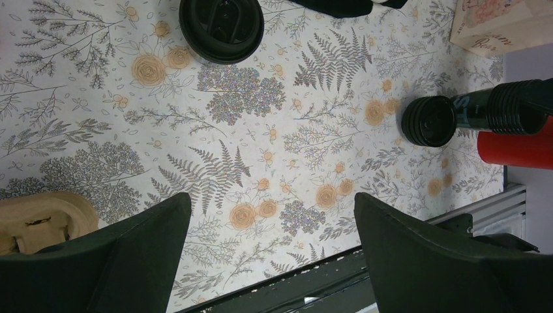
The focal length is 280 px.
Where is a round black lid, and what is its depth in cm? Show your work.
Pixel: (222, 23)
Edges: (182, 31), (263, 31)
Size in pixels = 263 - 182 = 81 px
Real size ≈ 8.4 cm
Depth = focal length · real size / size in pixels = 280 · 8.4 / 81 = 29.0 cm
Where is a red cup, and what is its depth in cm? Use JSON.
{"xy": [525, 151], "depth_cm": 54.2}
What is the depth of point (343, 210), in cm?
49.5
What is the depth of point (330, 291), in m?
0.501
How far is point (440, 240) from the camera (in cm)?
8.1
